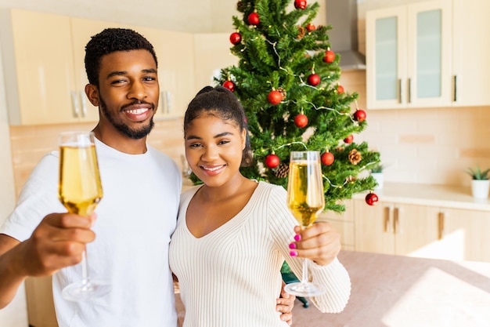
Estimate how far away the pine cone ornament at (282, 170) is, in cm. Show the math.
Edges: (281, 163), (281, 178)
True span ≈ 5.9 cm
Span in pixels = 178 − 163 = 15 px
Focal length ≈ 450 px
Depth = focal length × true span ÷ span in pixels = 450 × 5.9 ÷ 15 = 177.0 cm
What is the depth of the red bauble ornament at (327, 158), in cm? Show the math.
Edges: (327, 151), (327, 165)
True span ≈ 5.6 cm
Span in pixels = 165 − 151 = 14 px
Depth = focal length × true span ÷ span in pixels = 450 × 5.6 ÷ 14 = 180.0 cm
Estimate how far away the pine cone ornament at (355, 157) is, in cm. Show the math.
Edges: (354, 148), (354, 165)
True span ≈ 6.6 cm
Span in pixels = 165 − 148 = 17 px
Depth = focal length × true span ÷ span in pixels = 450 × 6.6 ÷ 17 = 174.7 cm
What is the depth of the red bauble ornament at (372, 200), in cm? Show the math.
Edges: (364, 199), (378, 199)
True span ≈ 5.8 cm
Span in pixels = 378 − 364 = 14 px
Depth = focal length × true span ÷ span in pixels = 450 × 5.8 ÷ 14 = 186.4 cm
